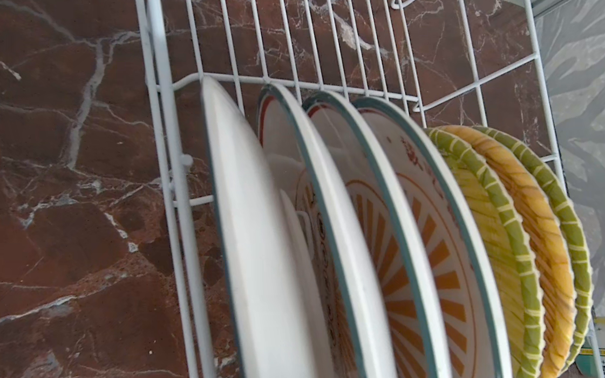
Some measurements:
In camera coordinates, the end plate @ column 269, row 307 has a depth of 0.081 metres.
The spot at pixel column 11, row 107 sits 0.208 metres from the camera.
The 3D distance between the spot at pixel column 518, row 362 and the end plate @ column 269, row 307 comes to 0.128 metres.
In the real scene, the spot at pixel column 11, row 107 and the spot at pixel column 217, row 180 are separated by 0.189 metres, point to point.
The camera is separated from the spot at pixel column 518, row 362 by 0.148 metres.
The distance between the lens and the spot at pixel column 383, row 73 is 0.394 metres.
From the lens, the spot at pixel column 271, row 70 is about 0.315 metres away.
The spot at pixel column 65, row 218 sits 0.208 metres from the camera.
